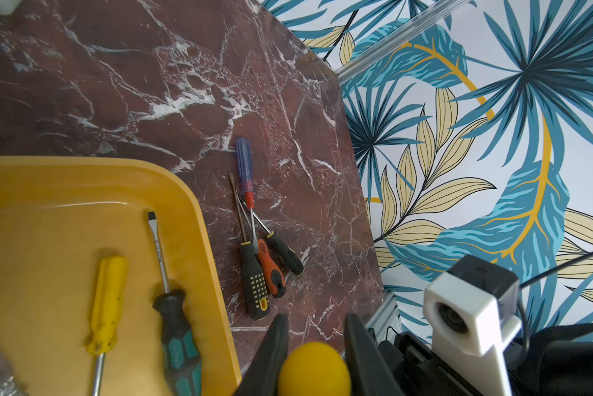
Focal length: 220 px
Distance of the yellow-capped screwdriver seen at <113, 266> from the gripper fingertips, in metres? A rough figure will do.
0.19 m.
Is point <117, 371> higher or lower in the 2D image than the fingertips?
Lower.
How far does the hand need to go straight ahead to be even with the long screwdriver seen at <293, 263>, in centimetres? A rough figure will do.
21 cm.
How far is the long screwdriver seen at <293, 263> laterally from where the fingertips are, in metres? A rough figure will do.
Left: 0.04 m.
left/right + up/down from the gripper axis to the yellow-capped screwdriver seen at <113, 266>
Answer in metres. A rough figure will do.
Left: 0.17 m; down: 0.04 m.
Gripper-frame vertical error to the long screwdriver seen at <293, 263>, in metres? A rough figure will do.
Down: 0.16 m.
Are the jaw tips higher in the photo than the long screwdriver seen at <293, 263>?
No.
